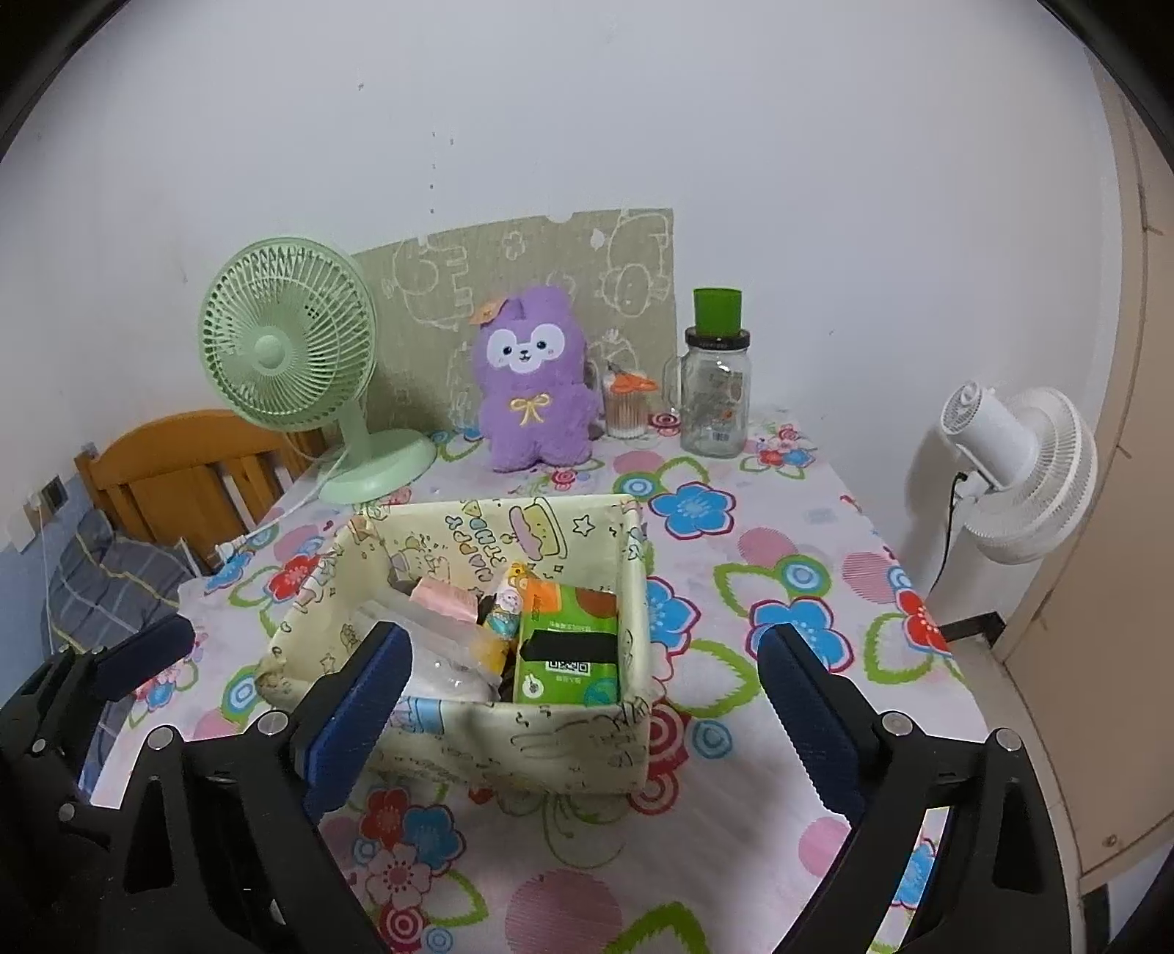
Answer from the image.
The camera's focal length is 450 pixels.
Operator: Considering the location of the pale yellow cartoon-print box @ [580, 541], what displacement along the camera's left/right, up/down and forward/back would the purple plush bunny @ [540, 409] need to reach it? I need it in cm. Use signs: + is right and down and forward.
Robot: (4.5, 12.7, -19.4)
Operator: Does the purple plush bunny span more than 18 centimeters in width? (Y/N)
Robot: N
